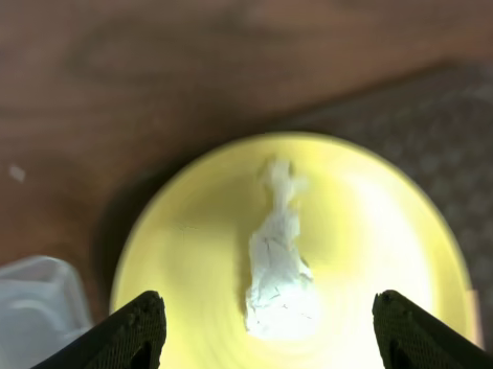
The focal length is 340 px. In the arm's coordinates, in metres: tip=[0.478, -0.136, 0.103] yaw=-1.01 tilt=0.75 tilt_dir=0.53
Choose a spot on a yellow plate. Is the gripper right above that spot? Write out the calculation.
Yellow plate: at (368, 230)
Where the gripper would land: (260, 300)
Offset right in the picture ≈ 0.063 m
Offset up in the picture ≈ 0.040 m
Picture right, in the arm's axes = (cos(yaw), sin(yaw)) = (cos(-1.01), sin(-1.01)) = (0.532, -0.847)
Picture up, in the arm's axes = (-sin(yaw), cos(yaw)) = (0.847, 0.532)
Move = offset right · picture right + offset up · picture up = 0.063 · (0.532, -0.847) + 0.040 · (0.847, 0.532) = (0.067, -0.032) m
New position = tip + move = (0.478, -0.136) + (0.067, -0.032) = (0.545, -0.168) m
Distance to move = √(0.067² + (-0.032)²) = 0.074 m
Lined up (within 0.02 m)? 0.074 ≥ 0.02, so no
